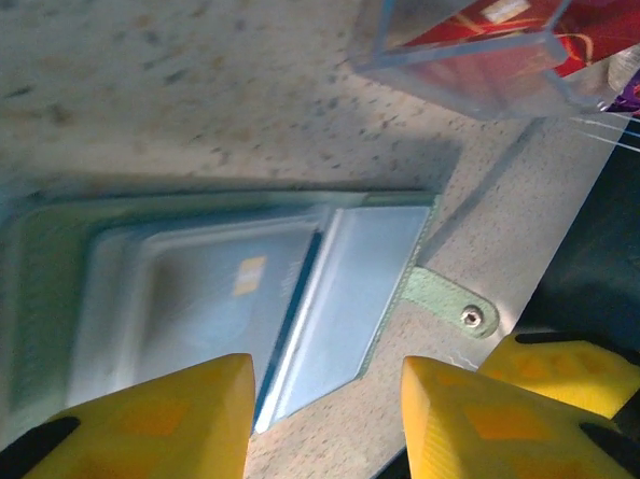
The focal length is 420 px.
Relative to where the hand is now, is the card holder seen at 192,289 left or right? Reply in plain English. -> Measured against the claw, the card holder seen at 192,289 lies left.
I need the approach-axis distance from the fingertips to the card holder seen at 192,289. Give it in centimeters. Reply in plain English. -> In the pointing direction, the distance still to close between the jaws and the card holder seen at 192,289 is 1.1 cm.
